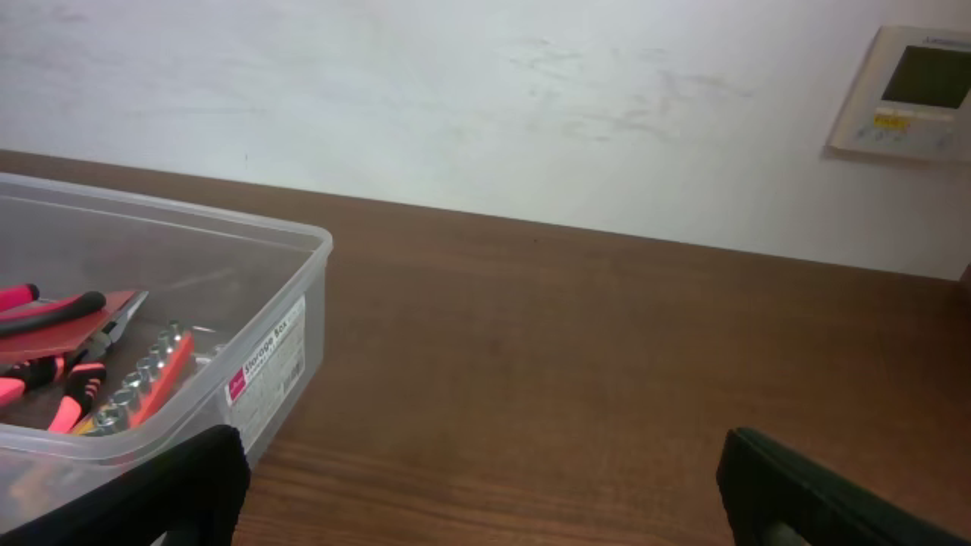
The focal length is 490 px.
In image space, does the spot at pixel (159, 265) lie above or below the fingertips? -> above
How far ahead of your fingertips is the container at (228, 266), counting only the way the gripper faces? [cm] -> 23.9 centimetres
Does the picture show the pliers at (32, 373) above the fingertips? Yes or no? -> yes
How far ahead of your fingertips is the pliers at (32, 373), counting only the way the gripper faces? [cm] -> 16.0 centimetres
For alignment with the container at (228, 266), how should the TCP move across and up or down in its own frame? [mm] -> left: 178 millimetres and down: 67 millimetres
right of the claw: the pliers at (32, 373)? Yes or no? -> no
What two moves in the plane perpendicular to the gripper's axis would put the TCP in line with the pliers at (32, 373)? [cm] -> left: 26.2 centimetres and down: 10.1 centimetres
